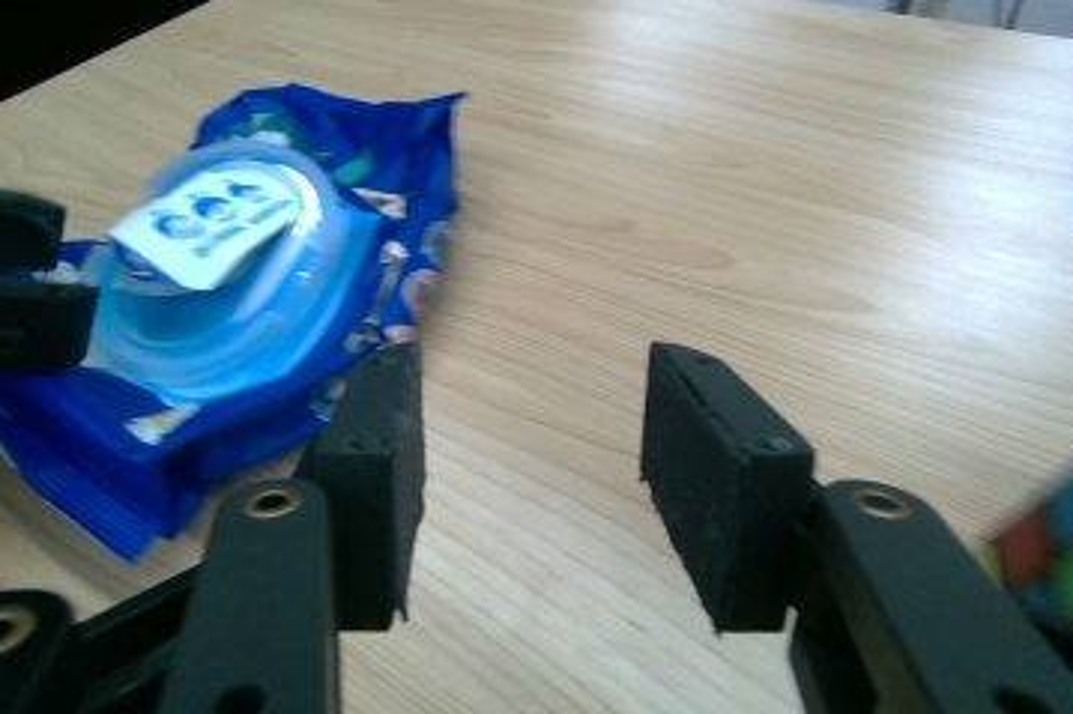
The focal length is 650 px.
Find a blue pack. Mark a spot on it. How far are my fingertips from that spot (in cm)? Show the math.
Where the fingertips would meet: at (533, 393), depth ≈ 11.2 cm
Blue pack: at (121, 434), depth ≈ 17.3 cm
Ahead = object depth − fingertip depth = 17.3 − 11.2 = 6.1 cm
Right of the fingertips ≈ -10.5 cm
Down from the fingertips ≈ 1.5 cm
Straight-line distance = √(ahead² + right² + down²) = √(6.1² + (-10.5)² + 1.5²) = 12.2 cm
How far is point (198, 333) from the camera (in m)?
0.21
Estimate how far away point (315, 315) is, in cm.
21.5
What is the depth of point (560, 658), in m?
0.16
